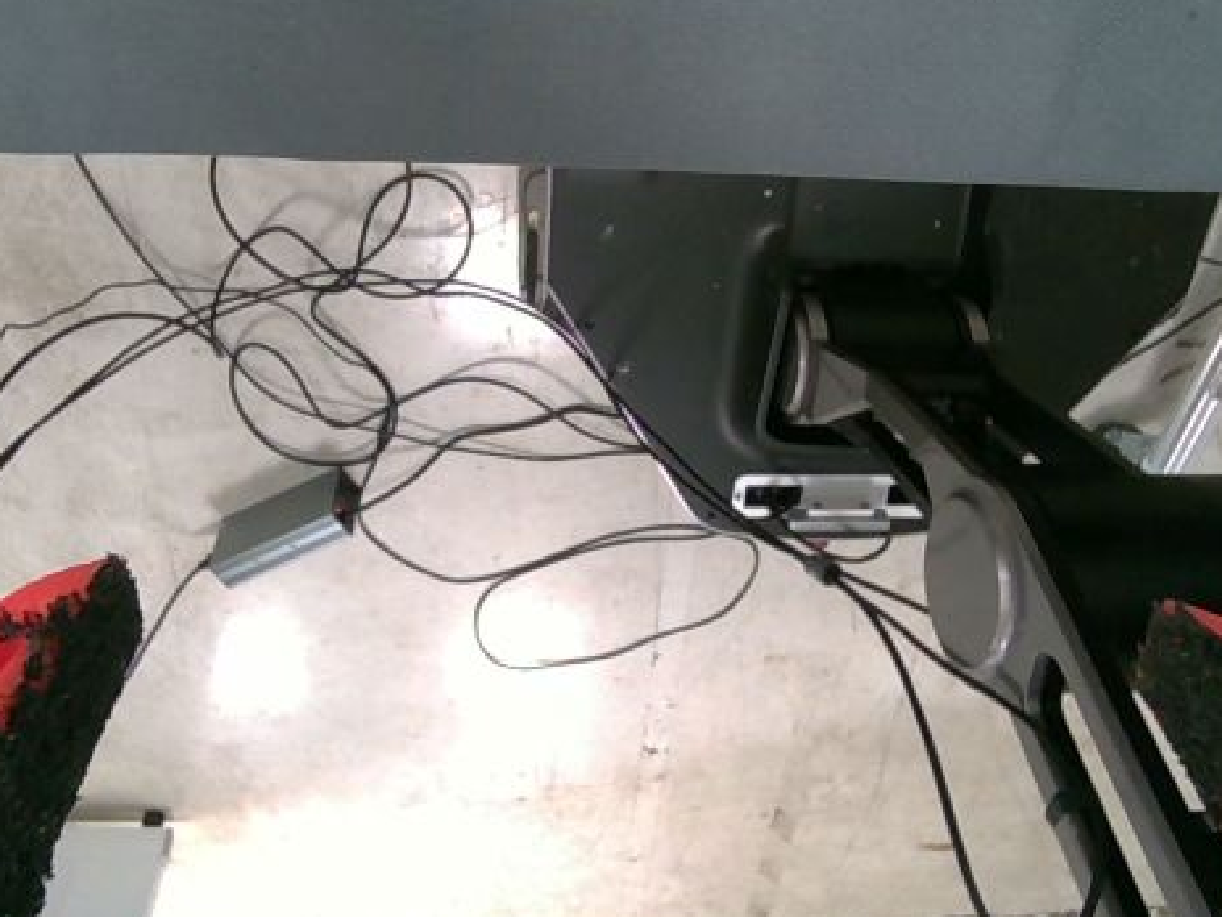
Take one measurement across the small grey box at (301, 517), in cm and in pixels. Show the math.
Physical size ≈ 21.5 cm
Endpoints: (212, 558), (356, 493)
Size in the image = √((356 - 212)² + (558 - 493)²) = 158 px
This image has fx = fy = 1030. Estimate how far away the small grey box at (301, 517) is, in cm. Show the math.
Distance from the camera = focal length × physical size / size in the image = 1030 × 21.5 / 158 = 140.2 cm
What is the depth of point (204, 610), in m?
1.601
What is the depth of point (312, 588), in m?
1.586
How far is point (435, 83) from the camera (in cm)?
23.3
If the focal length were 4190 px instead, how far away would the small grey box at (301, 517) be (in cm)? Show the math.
Distance from the camera = focal length × physical size / size in the image = 4190 × 21.5 / 158 = 570.2 cm
